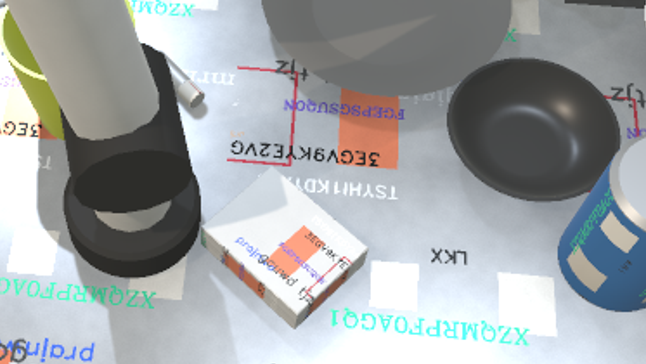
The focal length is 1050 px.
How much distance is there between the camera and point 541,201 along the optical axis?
0.732 metres

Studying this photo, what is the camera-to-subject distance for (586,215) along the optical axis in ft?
2.238

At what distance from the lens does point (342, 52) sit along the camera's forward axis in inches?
31.59

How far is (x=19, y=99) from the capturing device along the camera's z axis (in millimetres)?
759

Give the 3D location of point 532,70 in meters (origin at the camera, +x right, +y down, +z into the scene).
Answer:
(0.148, -0.080, 0.787)

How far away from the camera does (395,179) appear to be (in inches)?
29.78

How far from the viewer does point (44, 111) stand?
70.8 cm

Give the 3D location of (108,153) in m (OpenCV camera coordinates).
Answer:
(-0.119, -0.016, 0.571)

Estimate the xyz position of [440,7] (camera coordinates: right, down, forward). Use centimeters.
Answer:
(8.8, -13.4, 83.2)

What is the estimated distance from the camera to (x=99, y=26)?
498 millimetres

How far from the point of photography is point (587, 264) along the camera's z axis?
69.3 centimetres

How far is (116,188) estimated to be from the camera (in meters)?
0.601
